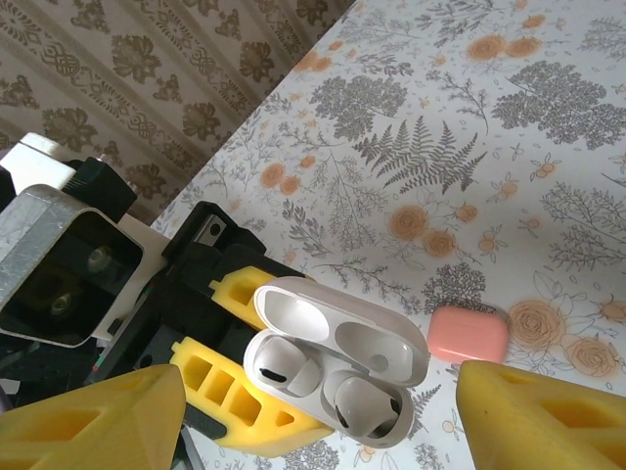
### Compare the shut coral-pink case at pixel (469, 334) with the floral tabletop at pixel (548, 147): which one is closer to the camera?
The nearer one is the shut coral-pink case.

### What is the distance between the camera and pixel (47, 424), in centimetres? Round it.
7cm.

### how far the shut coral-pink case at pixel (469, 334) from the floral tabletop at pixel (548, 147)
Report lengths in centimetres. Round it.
Approximately 20cm.

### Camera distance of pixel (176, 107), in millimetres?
622mm or so.

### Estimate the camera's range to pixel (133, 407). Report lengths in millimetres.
71mm from the camera.

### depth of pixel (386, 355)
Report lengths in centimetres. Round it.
Roughly 12cm.

